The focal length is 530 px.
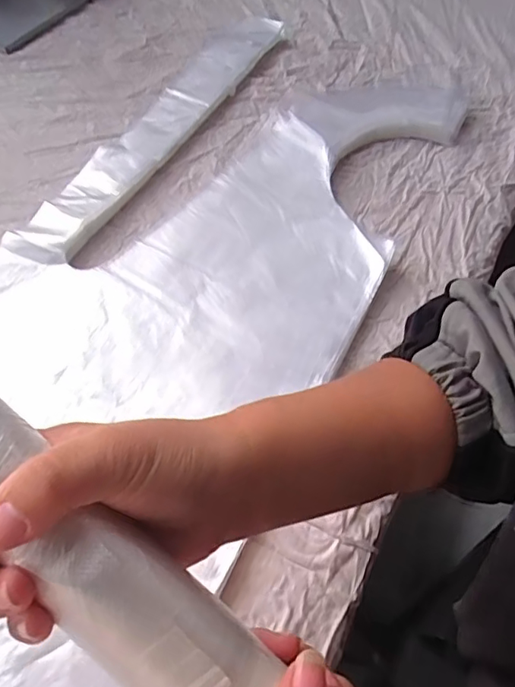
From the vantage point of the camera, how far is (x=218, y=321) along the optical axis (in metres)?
0.43

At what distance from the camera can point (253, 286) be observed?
45.1 cm

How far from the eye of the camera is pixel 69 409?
1.276 feet

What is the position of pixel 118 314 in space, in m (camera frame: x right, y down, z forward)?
(-0.113, -0.024, 0.430)

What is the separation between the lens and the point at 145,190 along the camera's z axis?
1.736ft

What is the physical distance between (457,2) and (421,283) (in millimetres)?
540

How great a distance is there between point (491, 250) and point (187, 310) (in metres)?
0.30

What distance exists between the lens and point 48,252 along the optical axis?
45.4 cm

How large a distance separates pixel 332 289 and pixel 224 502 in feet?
0.92

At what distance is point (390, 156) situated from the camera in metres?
0.56

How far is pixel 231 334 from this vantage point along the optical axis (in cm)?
42.7

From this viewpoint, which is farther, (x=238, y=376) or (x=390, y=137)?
(x=390, y=137)

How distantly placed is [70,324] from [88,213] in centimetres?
11.5

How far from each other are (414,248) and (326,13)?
41.5 centimetres

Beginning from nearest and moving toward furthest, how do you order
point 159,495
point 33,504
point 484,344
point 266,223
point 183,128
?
point 33,504 < point 159,495 < point 484,344 < point 266,223 < point 183,128

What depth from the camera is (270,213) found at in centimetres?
49.8

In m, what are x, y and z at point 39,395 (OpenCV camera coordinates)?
(-0.163, 0.039, 0.394)

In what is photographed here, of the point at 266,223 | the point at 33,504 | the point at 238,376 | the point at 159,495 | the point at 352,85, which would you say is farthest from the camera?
the point at 352,85

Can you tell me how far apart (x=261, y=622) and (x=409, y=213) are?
0.39 meters

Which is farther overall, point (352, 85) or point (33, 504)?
point (352, 85)

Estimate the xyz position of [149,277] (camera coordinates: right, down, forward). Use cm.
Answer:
(-9.3, -5.6, 45.0)

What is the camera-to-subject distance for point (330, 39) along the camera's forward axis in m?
0.68

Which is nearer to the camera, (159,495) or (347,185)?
(159,495)
